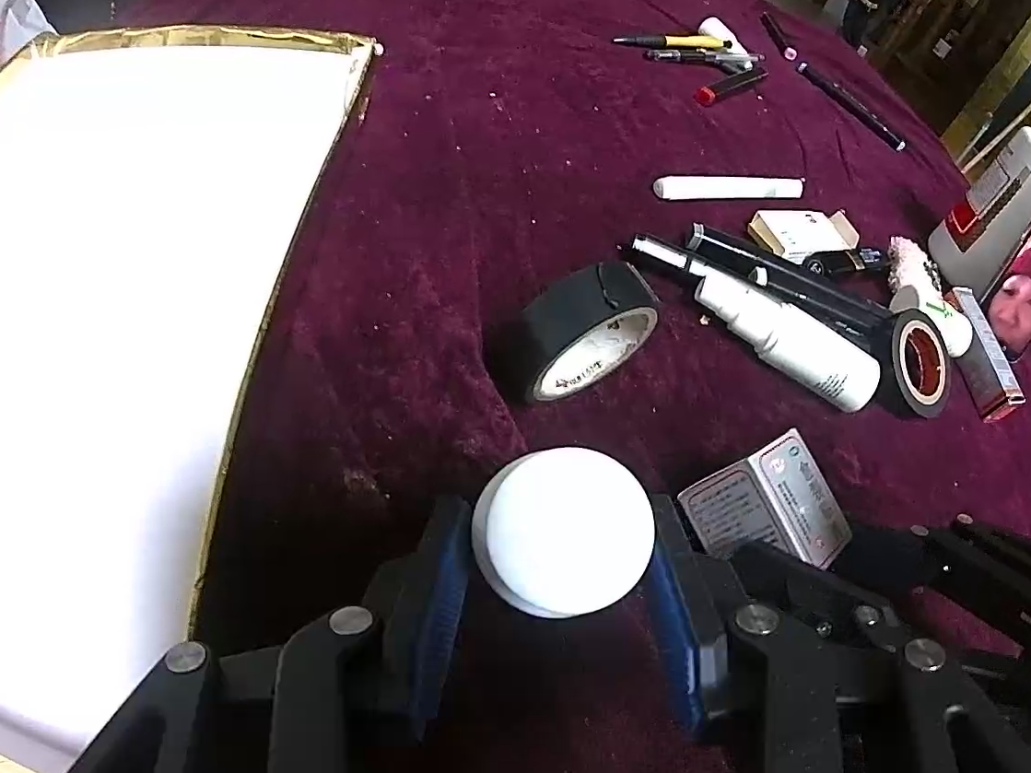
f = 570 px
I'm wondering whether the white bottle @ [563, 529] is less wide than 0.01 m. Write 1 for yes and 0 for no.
0
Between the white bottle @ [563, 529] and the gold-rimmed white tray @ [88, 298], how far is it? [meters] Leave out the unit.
0.204
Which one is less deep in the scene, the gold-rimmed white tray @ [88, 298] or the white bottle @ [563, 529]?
white bottle
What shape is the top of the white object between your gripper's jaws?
Its top is round, like a disc.
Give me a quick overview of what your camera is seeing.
I'm looking down at a table covered with a dark purplish-red cloth, with a large white, gold-edged surface on the left. Scattered across the right side are pens and markers, small boxes, bottles and tape. My black gripper is in the foreground.
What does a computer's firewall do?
Blocks unwanted network traffic
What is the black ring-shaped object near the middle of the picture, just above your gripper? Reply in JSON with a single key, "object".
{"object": "roll of black tape"}
